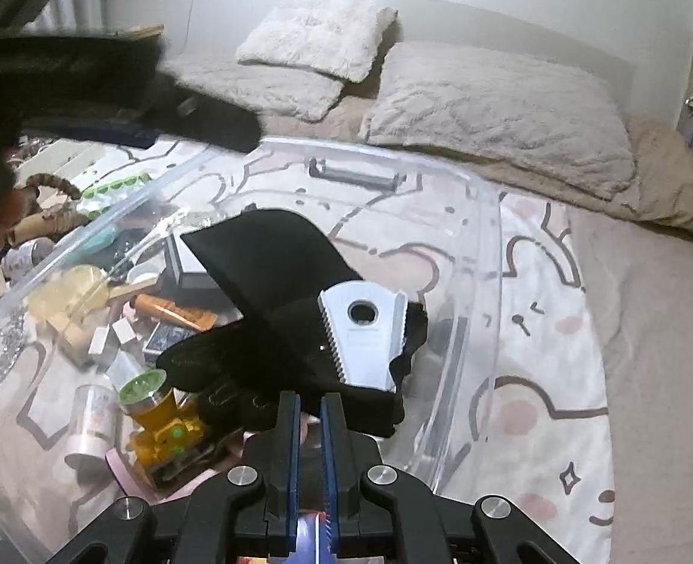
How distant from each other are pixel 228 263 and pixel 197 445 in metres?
0.150

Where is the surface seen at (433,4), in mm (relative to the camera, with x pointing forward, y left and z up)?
(887, -292, 861)

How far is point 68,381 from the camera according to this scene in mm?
331

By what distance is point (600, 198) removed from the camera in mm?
686

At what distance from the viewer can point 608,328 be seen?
0.429 meters

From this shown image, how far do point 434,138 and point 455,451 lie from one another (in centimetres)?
66.8

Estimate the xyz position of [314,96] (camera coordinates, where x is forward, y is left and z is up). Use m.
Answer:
(0.850, 0.070, 0.469)

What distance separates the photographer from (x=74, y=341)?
0.339 m

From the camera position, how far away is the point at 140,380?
261 millimetres

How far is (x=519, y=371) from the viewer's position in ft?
1.254

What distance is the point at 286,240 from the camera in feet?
1.165

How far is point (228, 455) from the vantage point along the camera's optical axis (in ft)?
0.844

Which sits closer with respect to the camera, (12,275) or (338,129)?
(12,275)

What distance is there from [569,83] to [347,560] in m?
1.081

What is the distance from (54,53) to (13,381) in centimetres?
46.1

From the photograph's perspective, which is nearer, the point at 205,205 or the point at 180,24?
the point at 205,205

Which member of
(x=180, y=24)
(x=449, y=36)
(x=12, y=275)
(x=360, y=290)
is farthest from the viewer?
(x=180, y=24)

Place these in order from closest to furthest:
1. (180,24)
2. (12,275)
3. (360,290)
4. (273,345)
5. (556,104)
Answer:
(273,345) → (360,290) → (12,275) → (556,104) → (180,24)

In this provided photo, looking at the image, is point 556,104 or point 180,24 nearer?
point 556,104

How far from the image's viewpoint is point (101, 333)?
36.1 centimetres

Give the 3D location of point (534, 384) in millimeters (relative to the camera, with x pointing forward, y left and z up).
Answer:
(368, -215, -110)

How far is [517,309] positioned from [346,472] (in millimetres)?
446
